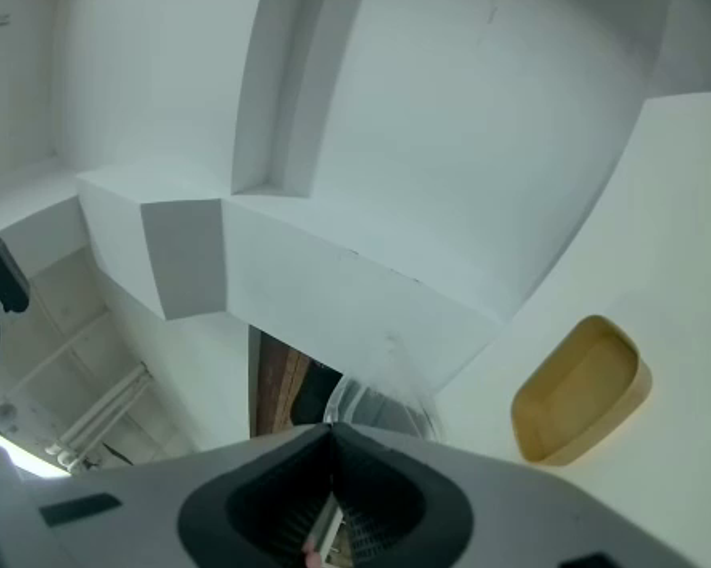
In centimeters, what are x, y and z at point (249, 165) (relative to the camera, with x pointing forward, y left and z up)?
(57.7, 27.4, 31.9)

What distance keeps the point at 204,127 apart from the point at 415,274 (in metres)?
0.62

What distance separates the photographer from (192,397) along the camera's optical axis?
1652 millimetres

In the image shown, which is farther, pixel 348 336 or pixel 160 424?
pixel 160 424

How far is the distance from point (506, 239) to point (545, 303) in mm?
239

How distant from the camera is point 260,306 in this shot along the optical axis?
2.253 feet

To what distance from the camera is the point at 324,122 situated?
559 millimetres

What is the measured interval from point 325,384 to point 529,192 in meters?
0.88

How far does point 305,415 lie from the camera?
899 mm

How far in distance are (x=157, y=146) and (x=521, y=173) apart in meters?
0.98

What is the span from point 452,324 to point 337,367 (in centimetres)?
37.3

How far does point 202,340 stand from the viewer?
1.06 meters

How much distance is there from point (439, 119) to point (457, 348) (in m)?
0.52

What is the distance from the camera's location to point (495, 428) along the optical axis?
329 mm

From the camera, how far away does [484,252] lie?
1.942 feet

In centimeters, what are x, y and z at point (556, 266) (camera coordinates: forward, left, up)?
(38.3, -37.0, 4.0)

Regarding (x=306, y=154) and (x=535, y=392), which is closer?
(x=535, y=392)

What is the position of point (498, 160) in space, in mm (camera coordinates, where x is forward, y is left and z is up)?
(486, -324, 281)

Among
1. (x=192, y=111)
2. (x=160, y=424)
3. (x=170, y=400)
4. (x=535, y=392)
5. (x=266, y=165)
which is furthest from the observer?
(x=160, y=424)

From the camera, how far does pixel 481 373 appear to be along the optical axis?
1.528 feet

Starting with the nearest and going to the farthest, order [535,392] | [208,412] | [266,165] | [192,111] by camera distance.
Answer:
[535,392], [192,111], [266,165], [208,412]

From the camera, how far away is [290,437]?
0.08m

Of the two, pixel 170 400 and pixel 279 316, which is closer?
pixel 279 316
